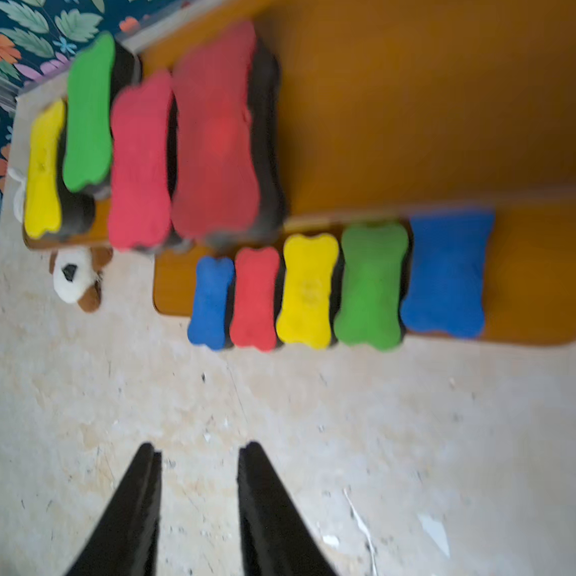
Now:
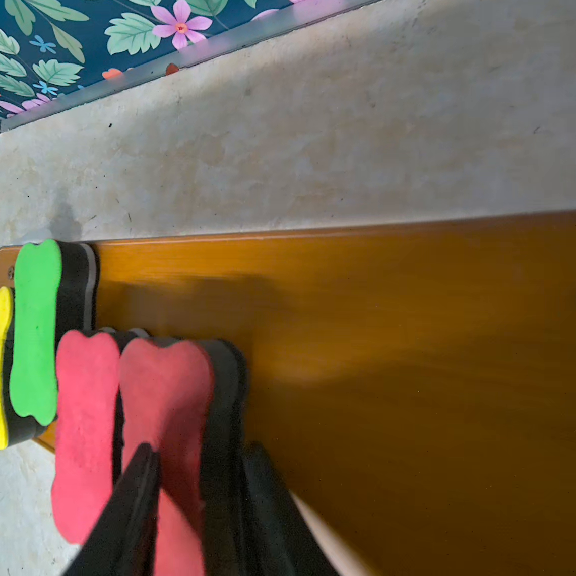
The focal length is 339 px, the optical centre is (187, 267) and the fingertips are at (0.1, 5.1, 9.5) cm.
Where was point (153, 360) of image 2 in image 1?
[205, 52]
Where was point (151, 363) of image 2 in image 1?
[203, 56]
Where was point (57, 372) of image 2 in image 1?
[112, 127]
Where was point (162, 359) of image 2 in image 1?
[212, 47]
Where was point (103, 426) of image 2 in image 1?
[157, 140]
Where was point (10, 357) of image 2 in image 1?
[63, 150]
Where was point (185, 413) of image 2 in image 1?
[234, 69]
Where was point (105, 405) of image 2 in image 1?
[158, 123]
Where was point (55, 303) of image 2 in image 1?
[109, 82]
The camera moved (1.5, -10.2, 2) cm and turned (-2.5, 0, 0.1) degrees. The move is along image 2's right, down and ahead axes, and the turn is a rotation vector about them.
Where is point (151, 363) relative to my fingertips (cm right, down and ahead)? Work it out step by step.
Same point in image 1: (203, 56)
Lens distortion: small
Corrected for the turn = (203, 56) rotated by (2.5, 0, -0.1) degrees = (203, 35)
Shift in y = 35 - 363 = -328 px
Pixels from centre = 35 - 267 = -232 px
Depth = (focal length * move down - pixels from centre * move ahead) / shift = (339 * (-10.2) - (-232) * 2) / (-328) = (-3457.8 - (-464)) / (-328) = -2993.8 / (-328) = 9.1 cm
Right of the camera ≈ -1.0 cm
Down from the camera ≈ 2.4 cm
From the fingertips = (right, down, depth) - fingertips = (-1.0, 2.4, 9.1) - (0.1, 5.1, 9.5) = (-1.1, -2.7, -0.4) cm
Between the fingers? no
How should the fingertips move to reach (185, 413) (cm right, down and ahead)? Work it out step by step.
Same point in image 1: (234, 69)
Lens distortion: small
Corrected for the turn = (234, 69) rotated by (2.5, 0, -0.1) degrees = (235, 49)
Shift in y = 49 - 413 = -364 px
Pixels from centre = 49 - 267 = -218 px
Depth = (focal length * move down - pixels from centre * move ahead) / shift = (339 * (-10.2) - (-218) * 2) / (-364) = (-3457.8 - (-436)) / (-364) = -3021.8 / (-364) = 8.3 cm
Right of the camera ≈ 0.0 cm
Down from the camera ≈ 3.4 cm
From the fingertips = (right, down, depth) - fingertips = (0.0, 3.4, 8.3) - (0.1, 5.1, 9.5) = (-0.1, -1.7, -1.2) cm
Between the fingers? no
